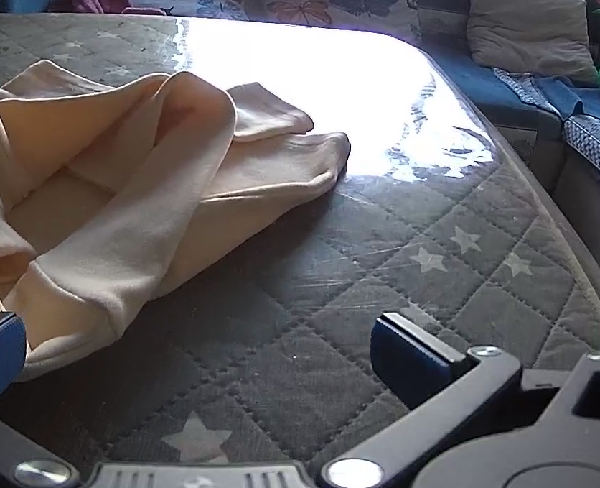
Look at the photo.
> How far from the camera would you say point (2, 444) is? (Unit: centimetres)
5.9
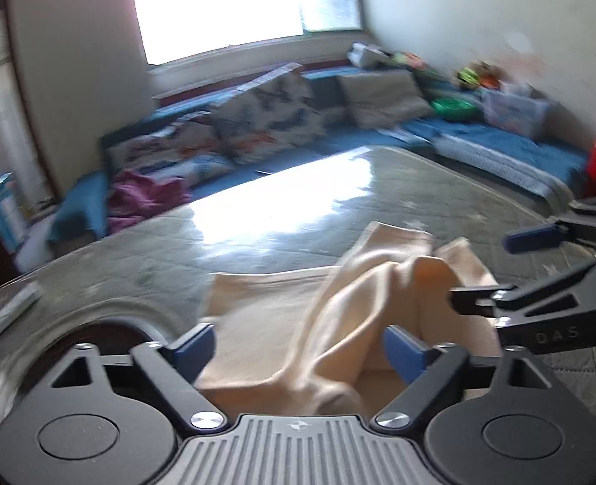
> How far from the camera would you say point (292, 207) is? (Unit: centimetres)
46.1
